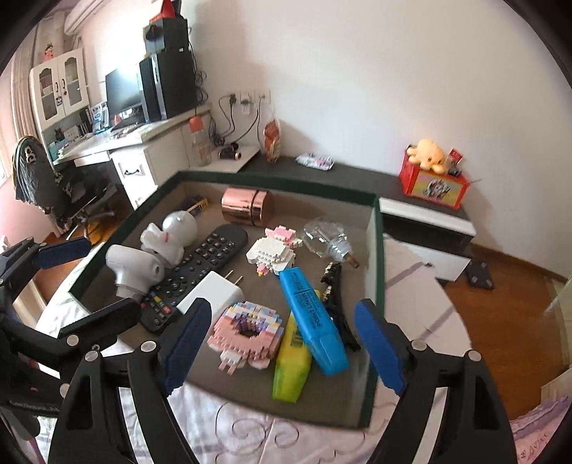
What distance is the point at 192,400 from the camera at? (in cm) 13.6 centimetres.
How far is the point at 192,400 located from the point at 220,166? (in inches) 41.1 inches.
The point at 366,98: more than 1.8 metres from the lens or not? No.
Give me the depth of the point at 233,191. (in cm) 25.4 centimetres.
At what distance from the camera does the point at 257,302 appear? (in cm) 20.0 centimetres.
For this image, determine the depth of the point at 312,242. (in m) 0.234 metres.
